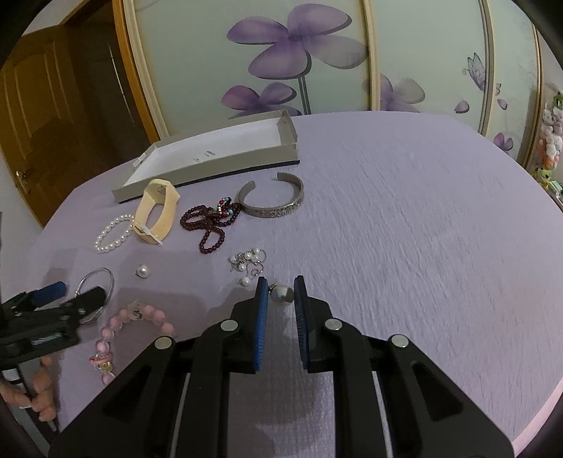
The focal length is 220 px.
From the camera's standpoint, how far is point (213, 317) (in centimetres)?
13.8

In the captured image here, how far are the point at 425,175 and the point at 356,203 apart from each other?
116mm

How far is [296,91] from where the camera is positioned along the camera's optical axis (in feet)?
2.17

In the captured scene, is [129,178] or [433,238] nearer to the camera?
[433,238]

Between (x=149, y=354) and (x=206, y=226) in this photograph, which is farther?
(x=206, y=226)

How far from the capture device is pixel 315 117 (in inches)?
15.97

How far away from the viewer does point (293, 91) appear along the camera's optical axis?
66.1 cm

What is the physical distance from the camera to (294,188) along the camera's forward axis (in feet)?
0.76

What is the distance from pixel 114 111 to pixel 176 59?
5.427 feet

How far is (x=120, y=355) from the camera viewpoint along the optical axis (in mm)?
115

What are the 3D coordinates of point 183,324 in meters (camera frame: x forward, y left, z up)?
(0.136, 0.070, -0.069)

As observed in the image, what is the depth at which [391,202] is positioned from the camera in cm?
19.5

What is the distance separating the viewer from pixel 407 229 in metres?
0.17

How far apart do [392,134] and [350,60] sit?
51.2 cm

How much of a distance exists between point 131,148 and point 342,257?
7.957 feet

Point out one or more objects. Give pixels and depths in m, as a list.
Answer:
- lilac desk [422,229]: 0.165 m
- pearl earring [281,294]: 0.132 m

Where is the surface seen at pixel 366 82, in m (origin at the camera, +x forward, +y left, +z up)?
(0.631, -0.321, 0.549)

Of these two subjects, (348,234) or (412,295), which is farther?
(348,234)
